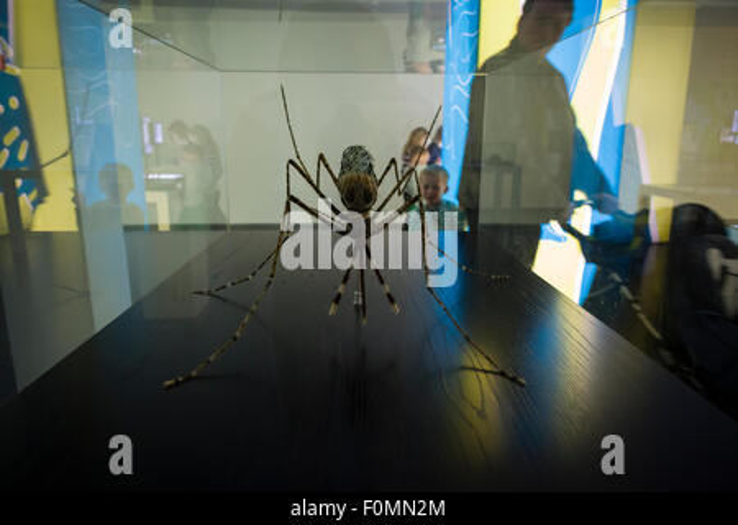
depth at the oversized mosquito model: 0.748m
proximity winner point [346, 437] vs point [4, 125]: point [346, 437]
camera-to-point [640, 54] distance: 0.848m
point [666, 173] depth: 0.780m
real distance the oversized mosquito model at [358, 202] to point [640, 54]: 0.493m
